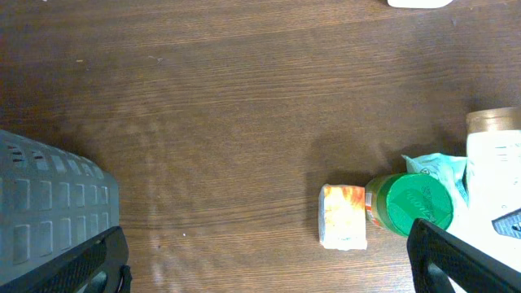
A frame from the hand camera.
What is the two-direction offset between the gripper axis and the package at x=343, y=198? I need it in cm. 9.9 cm right, 12.4 cm down
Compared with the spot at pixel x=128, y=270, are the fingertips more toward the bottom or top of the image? top
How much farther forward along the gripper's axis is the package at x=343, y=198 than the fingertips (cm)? about 19.0 cm
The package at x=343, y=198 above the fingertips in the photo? yes
